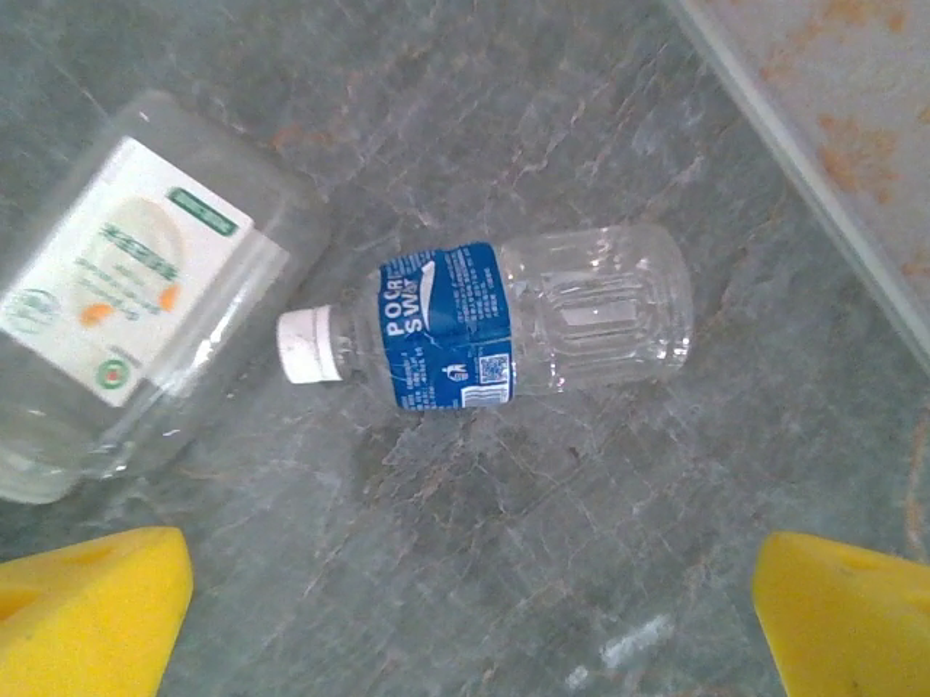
1. Explaining to a person looking back at the camera: is the blue-labelled bottle at (509, 327) on their right or left relative to the wider white-labelled bottle at (131, 291)?
left
2. From the camera's view, to catch the blue-labelled bottle at (509, 327) before it topples sideways into the wider white-labelled bottle at (131, 291), put the support on its left or right side?
left
